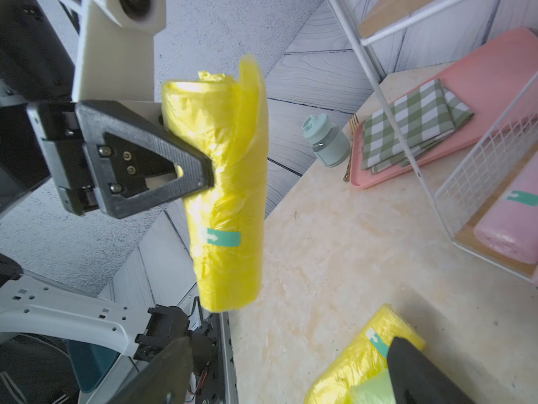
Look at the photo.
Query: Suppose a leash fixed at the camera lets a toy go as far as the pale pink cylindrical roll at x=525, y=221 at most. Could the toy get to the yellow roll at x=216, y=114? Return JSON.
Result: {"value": "yes"}
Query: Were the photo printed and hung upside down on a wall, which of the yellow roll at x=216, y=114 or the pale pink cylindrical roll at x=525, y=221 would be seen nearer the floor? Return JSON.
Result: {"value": "the yellow roll"}
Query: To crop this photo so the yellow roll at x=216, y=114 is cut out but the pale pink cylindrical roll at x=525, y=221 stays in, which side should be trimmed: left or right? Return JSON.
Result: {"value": "left"}
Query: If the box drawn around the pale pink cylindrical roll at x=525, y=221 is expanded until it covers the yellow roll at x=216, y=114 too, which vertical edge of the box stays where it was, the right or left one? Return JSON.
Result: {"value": "right"}
